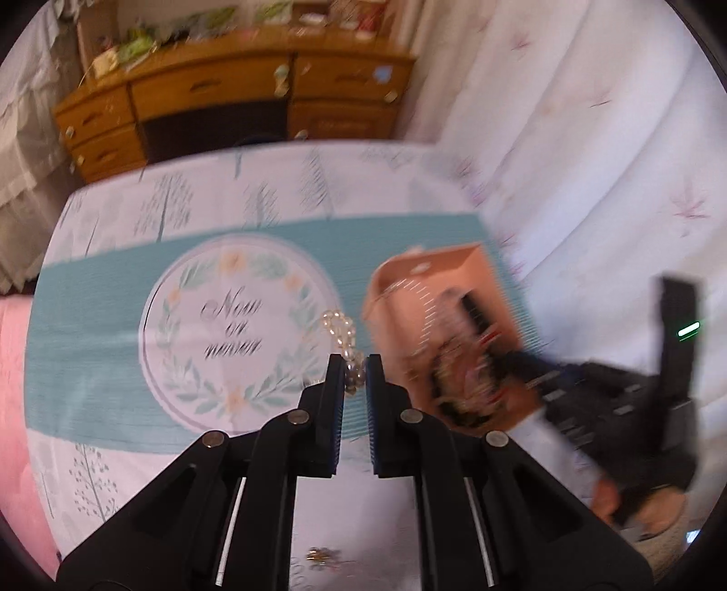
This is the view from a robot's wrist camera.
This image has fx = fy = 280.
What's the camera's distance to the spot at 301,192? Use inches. 13.1
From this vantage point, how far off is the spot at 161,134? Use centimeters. 62.1
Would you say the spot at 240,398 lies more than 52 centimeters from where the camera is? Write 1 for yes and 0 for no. 0
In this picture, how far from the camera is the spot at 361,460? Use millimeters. 200
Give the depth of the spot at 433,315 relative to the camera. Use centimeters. 27.6
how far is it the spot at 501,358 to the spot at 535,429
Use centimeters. 10.4
